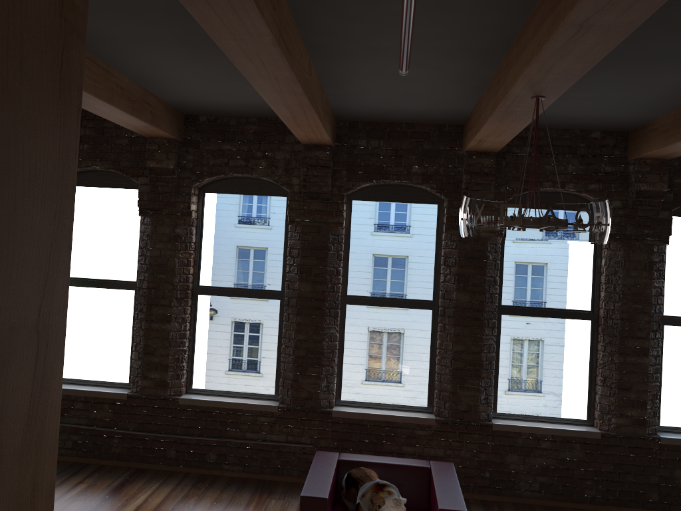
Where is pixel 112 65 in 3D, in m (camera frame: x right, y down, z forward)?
(-1.60, -1.14, 4.13)

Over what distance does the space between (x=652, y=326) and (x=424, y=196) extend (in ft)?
7.67

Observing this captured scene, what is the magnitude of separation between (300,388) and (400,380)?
37.1 inches

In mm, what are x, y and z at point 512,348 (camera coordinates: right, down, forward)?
(1614, 1133, 5530)

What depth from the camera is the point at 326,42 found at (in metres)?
3.41

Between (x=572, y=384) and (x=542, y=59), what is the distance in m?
3.77

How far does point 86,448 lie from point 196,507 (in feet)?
4.93

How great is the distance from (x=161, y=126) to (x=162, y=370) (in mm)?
2306

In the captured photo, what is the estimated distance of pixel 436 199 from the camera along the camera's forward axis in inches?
221

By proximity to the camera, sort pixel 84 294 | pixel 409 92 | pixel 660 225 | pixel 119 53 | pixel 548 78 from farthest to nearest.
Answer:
pixel 84 294, pixel 660 225, pixel 409 92, pixel 119 53, pixel 548 78

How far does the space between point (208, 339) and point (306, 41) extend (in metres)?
3.40

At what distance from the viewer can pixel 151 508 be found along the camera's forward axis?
15.7 feet

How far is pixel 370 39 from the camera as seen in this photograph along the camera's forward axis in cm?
331

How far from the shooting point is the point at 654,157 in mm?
5027

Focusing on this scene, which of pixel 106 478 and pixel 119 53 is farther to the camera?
pixel 106 478

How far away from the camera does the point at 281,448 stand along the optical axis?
5.51m

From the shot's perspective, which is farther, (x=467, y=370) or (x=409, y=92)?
(x=467, y=370)

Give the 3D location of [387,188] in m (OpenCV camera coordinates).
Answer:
(0.45, -0.38, 5.66)

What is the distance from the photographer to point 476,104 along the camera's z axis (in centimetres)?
460

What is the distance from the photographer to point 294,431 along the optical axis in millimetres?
5506

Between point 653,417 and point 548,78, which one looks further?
point 653,417

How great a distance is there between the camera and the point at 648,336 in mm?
5270

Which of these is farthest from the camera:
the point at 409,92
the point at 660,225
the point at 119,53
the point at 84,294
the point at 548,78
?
the point at 84,294
